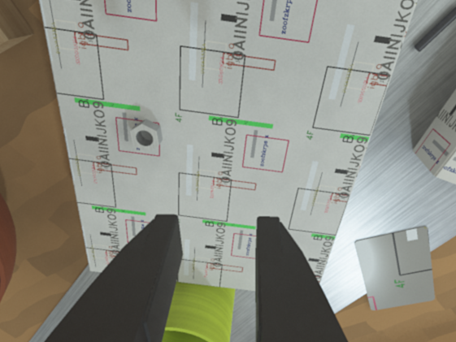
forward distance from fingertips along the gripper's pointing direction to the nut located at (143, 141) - 59 millimeters
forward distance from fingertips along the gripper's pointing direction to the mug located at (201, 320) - 35 millimeters
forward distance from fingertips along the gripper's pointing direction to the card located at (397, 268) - 95 millimeters
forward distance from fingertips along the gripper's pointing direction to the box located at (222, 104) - 61 millimeters
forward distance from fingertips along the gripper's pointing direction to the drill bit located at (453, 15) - 99 millimeters
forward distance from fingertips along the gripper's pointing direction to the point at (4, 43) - 94 millimeters
